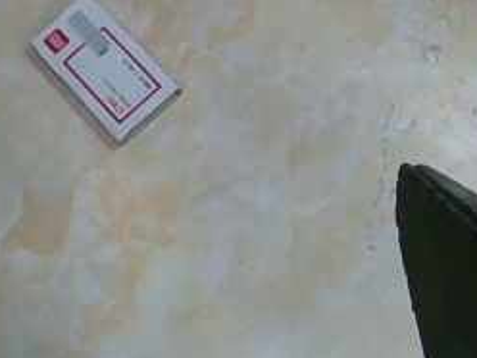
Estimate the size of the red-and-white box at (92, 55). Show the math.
Real size ≈ 6.8 cm
Edge pixels: (58, 18), (151, 118)
Apparent size = √((151 − 58)² + (118 − 18)²) = 137 px
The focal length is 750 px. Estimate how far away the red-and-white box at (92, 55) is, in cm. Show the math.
Distance = focal length × real size / apparent size = 750 × 6.8 / 137 = 37.2 cm
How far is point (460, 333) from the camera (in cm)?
11.5
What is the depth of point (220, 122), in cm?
35.6
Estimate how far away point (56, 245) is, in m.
0.345
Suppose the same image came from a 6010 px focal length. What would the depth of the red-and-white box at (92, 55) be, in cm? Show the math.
Distance = focal length × real size / apparent size = 6010 × 6.8 / 137 = 298.3 cm
